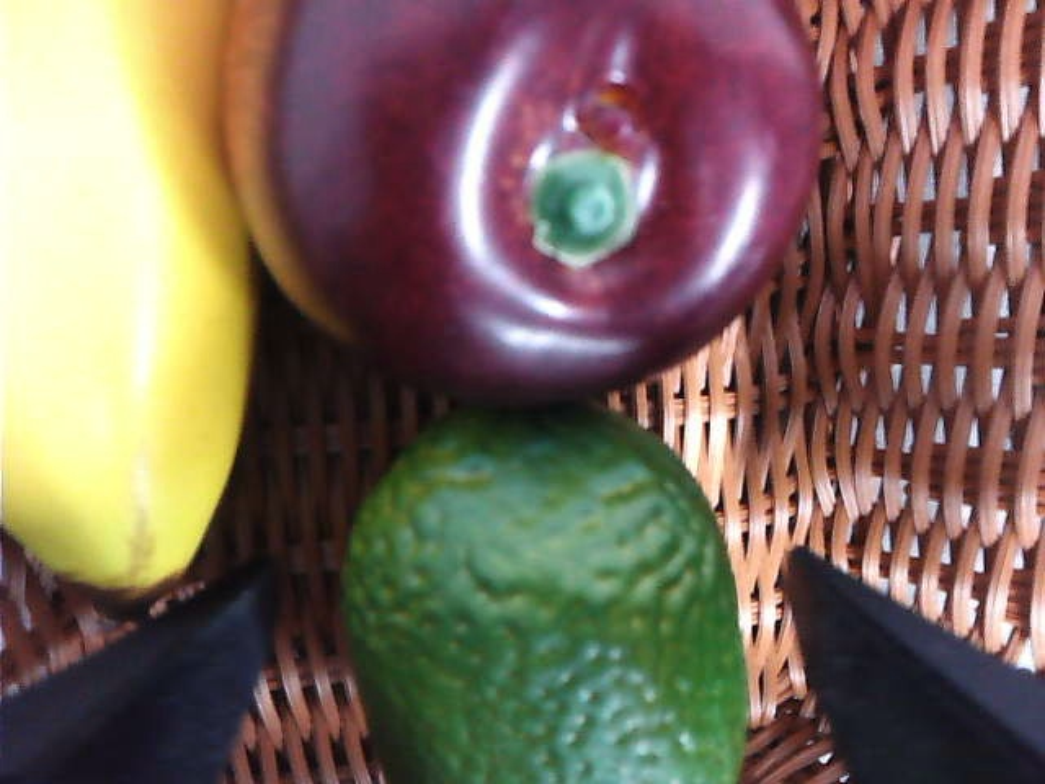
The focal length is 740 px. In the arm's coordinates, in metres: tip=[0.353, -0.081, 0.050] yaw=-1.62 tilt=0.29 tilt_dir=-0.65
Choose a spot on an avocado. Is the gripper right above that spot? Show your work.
Avocado: pixel (549, 605)
Going straight down, the gripper lands at: (540, 570)
Offset right in the picture: about -0.005 m
Offset up in the picture: about 0.009 m, after correcting for the viewing angle (in raw pixels, the point is below the landing spot)
Picture right, in the arm's axes = (cos(yaw), sin(yaw)) = (cos(-1.62), sin(-1.62)) = (-0.049, -0.999)
Picture up, in the arm's axes = (-sin(yaw), cos(yaw)) = (0.999, -0.049)
Move = offset right * picture right + offset up * picture up = -0.005 * (-0.049, -0.999) + 0.009 * (0.999, -0.049) = (0.009, 0.005) m
Goal = tip + move = (0.353, -0.081) + (0.009, 0.005) = (0.362, -0.076) m
Distance to move = sqrt(0.009^2 + 0.005^2) = 0.010 m
Lined up (within 0.02 m)? 0.010 < 0.02, so yes
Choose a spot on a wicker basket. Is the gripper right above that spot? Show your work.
Wicker basket: pixel (915, 327)
Going straight down, the gripper lands at: (540, 570)
Offset right in the picture: about 0.067 m
Offset up in the picture: about 0.039 m
Picture right, in the arm's axes = (cos(yaw), sin(yaw)) = (cos(-1.62), sin(-1.62)) = (-0.049, -0.999)
Picture up, in the arm's axes = (-sin(yaw), cos(yaw)) = (0.999, -0.049)
Move = offset right * picture right + offset up * picture up = 0.067 * (-0.049, -0.999) + 0.039 * (0.999, -0.049) = (0.036, -0.069) m
Goal = tip + move = (0.353, -0.081) + (0.036, -0.069) = (0.389, -0.150) m
Distance to move = sqrt(0.036^2 + (-0.069)^2) = 0.078 m
Lined up (within 0.02 m)? 0.078 >= 0.02, so no
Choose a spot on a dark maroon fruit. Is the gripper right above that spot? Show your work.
Dark maroon fruit: pixel (539, 182)
Going straight down, the gripper lands at: (540, 570)
Offset right in the picture: about -0.007 m
Offset up in the picture: about 0.057 m
Picture right, in the arm's axes = (cos(yaw), sin(yaw)) = (cos(-1.62), sin(-1.62)) = (-0.049, -0.999)
Picture up, in the arm's axes = (-sin(yaw), cos(yaw)) = (0.999, -0.049)
Move = offset right * picture right + offset up * picture up = -0.007 * (-0.049, -0.999) + 0.057 * (0.999, -0.049) = (0.057, 0.004) m
Goal = tip + move = (0.353, -0.081) + (0.057, 0.004) = (0.410, -0.077) m
Distance to move = sqrt(0.057^2 + 0.004^2) = 0.057 m
Lined up (within 0.02 m)? 0.057 >= 0.02, so no
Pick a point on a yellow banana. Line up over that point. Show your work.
Yellow banana: pixel (116, 278)
Going straight down, the gripper lands at: (540, 570)
Offset right in the picture: about -0.054 m
Offset up in the picture: about 0.048 m
Picture right, in the arm's axes = (cos(yaw), sin(yaw)) = (cos(-1.62), sin(-1.62)) = (-0.049, -0.999)
Picture up, in the arm's axes = (-sin(yaw), cos(yaw)) = (0.999, -0.049)
Move = offset right * picture right + offset up * picture up = -0.054 * (-0.049, -0.999) + 0.048 * (0.999, -0.049) = (0.051, 0.052) m
Goal = tip + move = (0.353, -0.081) + (0.051, 0.052) = (0.404, -0.029) m
Distance to move = sqrt(0.051^2 + 0.052^2) = 0.073 m
Lined up before the move (within 0.02 m)? 0.073 >= 0.02, so no
